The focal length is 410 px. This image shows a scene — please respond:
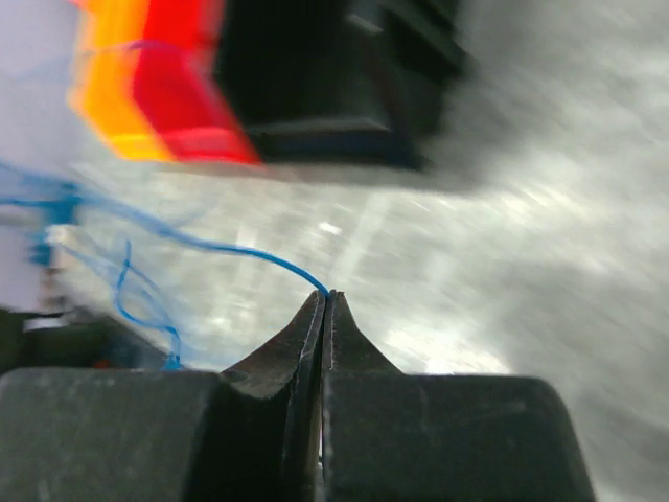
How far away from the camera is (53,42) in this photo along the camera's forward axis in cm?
63.6

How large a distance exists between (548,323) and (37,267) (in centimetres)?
77.3

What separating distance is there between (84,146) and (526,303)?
662 millimetres

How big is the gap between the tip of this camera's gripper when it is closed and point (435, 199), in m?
0.088

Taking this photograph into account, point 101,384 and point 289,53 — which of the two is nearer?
point 101,384

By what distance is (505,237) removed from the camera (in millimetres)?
180

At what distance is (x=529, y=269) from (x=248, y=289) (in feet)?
0.650

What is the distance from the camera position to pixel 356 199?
0.241 meters

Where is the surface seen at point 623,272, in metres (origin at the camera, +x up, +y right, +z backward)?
(-0.009, 0.104, -0.150)

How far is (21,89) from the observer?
615 mm

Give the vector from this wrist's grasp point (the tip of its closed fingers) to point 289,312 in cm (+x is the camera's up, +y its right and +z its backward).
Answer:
(-2.3, -3.0, -12.1)

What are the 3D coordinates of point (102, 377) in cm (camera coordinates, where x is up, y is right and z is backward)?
(-1.1, -2.0, -3.4)

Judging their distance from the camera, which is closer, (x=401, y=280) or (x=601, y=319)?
(x=601, y=319)

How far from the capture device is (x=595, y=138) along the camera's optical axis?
0.527 feet

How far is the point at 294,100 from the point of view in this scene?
0.838 feet

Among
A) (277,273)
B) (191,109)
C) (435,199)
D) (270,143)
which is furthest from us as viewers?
(191,109)

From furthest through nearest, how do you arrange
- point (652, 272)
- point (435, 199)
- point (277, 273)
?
point (277, 273) > point (435, 199) > point (652, 272)

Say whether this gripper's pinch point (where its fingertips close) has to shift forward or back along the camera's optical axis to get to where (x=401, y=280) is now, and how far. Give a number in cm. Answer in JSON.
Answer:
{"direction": "forward", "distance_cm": 6.5}

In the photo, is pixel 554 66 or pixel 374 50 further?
pixel 554 66

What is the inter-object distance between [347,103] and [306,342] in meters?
0.189

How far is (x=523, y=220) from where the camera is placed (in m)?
0.176

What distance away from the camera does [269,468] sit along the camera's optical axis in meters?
0.055

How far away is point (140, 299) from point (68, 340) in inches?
3.97

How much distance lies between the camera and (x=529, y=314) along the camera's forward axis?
0.171m

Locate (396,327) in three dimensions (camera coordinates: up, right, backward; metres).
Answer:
(-0.041, 0.028, -0.213)

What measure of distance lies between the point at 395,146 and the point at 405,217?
0.161 ft

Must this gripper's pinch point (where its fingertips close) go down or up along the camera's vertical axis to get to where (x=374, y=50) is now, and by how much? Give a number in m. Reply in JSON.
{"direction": "up", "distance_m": 0.089}
